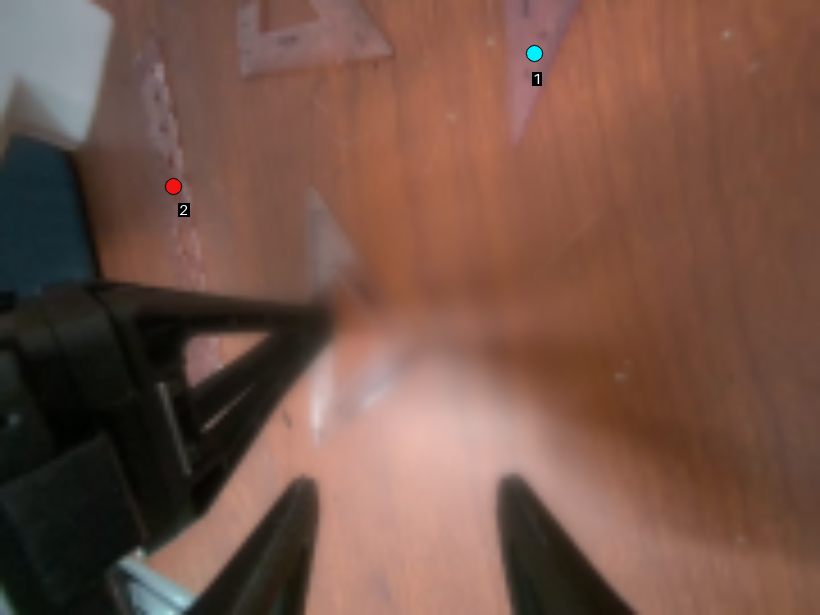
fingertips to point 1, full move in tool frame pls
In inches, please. 1.4in right, 4.1in up, 2.3in forward
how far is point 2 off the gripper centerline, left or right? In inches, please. 5.5in left
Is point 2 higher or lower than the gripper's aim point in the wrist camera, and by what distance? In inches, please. 2.2in up
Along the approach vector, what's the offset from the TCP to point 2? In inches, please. roughly 5.7in
